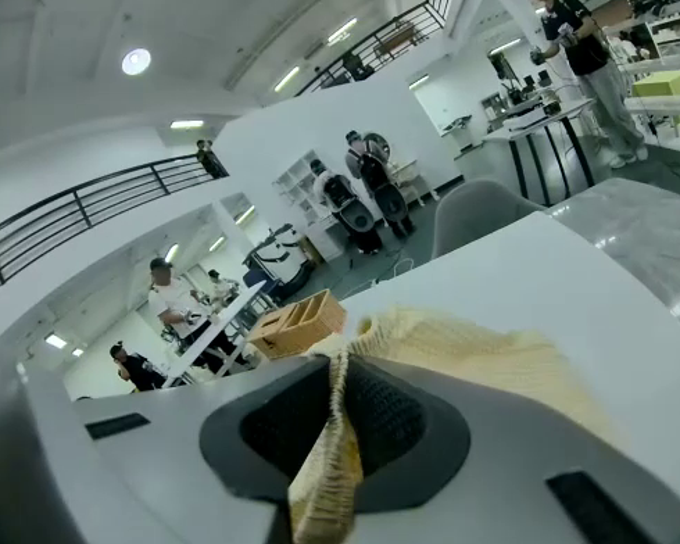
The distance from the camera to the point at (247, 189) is 422 centimetres.
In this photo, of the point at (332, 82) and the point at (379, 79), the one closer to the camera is the point at (379, 79).
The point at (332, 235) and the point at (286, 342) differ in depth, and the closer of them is the point at (286, 342).
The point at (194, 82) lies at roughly 390 centimetres from the camera.
